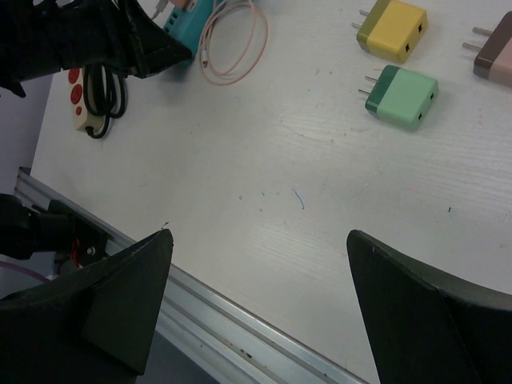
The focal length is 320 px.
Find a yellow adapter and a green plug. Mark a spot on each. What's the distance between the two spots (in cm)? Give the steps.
Yellow adapter: pixel (395, 24), depth ≈ 26.2 cm
Green plug: pixel (401, 99), depth ≈ 25.5 cm
Difference across the image ≈ 6.6 cm
Depth difference = 26.2 − 25.5 = 0.7 cm
Straight-line distance = √(difference across the image² + depth difference²) = √(6.6² + 0.7²) = 6.6 cm
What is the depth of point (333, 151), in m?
0.311
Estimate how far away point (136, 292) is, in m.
0.106
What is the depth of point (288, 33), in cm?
35.1
